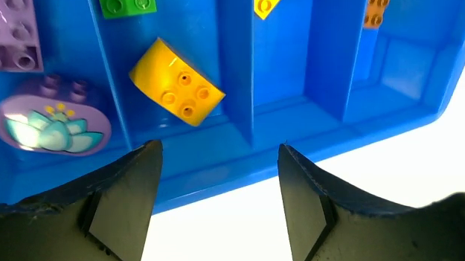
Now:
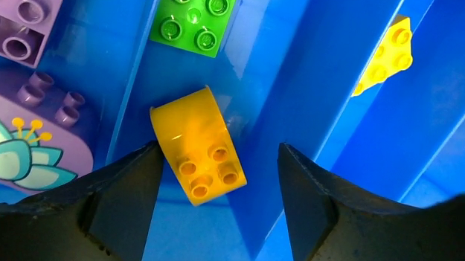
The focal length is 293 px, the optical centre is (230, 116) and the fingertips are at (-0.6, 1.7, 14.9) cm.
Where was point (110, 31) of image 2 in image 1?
[78, 25]
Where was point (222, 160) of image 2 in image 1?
[190, 83]
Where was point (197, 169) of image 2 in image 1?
[176, 97]
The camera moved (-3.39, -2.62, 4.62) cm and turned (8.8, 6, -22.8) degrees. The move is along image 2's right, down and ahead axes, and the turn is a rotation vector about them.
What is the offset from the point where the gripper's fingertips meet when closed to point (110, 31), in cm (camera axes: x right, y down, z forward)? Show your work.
Same point in image 1: (78, 25)
Lens distortion: small
Corrected for the turn = (78, 25) rotated by (-8.8, -6, 22.8) degrees = (86, 11)
Parallax in x = 86 - 110 = -24 px
Pixels from centre = 86 - 230 = -144 px
Depth = (focal length · move right - pixels from centre · move ahead) / parallax = (293 · (-3.39) - (-144) · 4.62) / (-24) = (-993.27 - (-665.28)) / (-24) = -327.99 / (-24) = 13.7 cm
Right of the camera = (x - centre x) · depth / focal length = (110 - 230) · 13.7 / 293 = -5.6 cm
Down from the camera = (y - centre y) · depth / focal length = (31 - 116) · 13.7 / 293 = -4.0 cm
Offset = (right, down, depth) - fingertips = (-5.6, -4.0, 13.7) - (-0.6, 1.7, 14.9) = (-5.0, -5.7, -1.2) cm
Between the fingers? no
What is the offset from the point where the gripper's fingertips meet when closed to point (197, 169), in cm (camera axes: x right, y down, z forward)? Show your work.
Same point in image 1: (176, 97)
Lens distortion: small
Corrected for the turn = (176, 97) rotated by (-8.8, -6, 22.8) degrees = (148, 115)
Parallax in y = 115 - 169 = -54 px
Pixels from centre = 115 - 116 = -1 px
Depth = (focal length · move down - pixels from centre · move ahead) / parallax = (293 · (-2.62) - (-1) · 4.62) / (-54) = (-767.66 - (-4.62)) / (-54) = -763.04 / (-54) = 14.1 cm
Right of the camera = (x - centre x) · depth / focal length = (197 - 230) · 14.1 / 293 = -1.6 cm
Down from the camera = (y - centre y) · depth / focal length = (169 - 116) · 14.1 / 293 = 2.6 cm
Offset = (right, down, depth) - fingertips = (-1.6, 2.6, 14.1) - (-0.6, 1.7, 14.9) = (-1.0, 0.9, -0.8) cm
Between the fingers? yes
